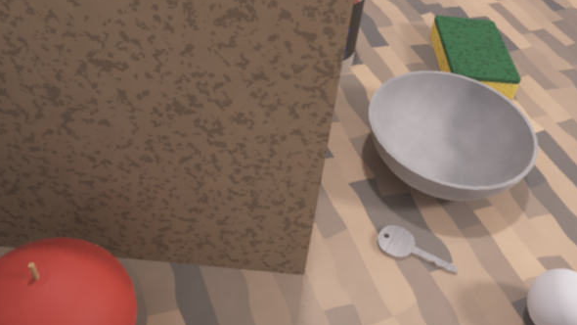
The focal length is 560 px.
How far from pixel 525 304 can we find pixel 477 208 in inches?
3.20

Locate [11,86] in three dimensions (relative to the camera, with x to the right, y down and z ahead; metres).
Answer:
(-0.126, -0.035, 0.267)

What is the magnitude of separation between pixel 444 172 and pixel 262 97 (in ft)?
0.72

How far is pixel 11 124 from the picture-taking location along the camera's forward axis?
28.5cm

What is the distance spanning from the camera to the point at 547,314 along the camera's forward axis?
1.052 ft

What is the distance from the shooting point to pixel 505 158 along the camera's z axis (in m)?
0.43

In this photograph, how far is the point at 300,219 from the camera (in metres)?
0.32

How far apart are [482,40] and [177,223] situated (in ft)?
1.17

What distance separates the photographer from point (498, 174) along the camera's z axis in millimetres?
418

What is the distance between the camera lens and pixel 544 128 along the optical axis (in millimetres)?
481

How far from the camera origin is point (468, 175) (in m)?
0.43

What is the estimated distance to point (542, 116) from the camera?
494 mm

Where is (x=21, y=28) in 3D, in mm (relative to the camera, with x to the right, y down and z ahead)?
(-111, -56, 243)

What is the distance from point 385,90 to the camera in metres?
0.44

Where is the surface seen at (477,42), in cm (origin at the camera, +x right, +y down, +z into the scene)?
(18.6, -11.7, 52.4)
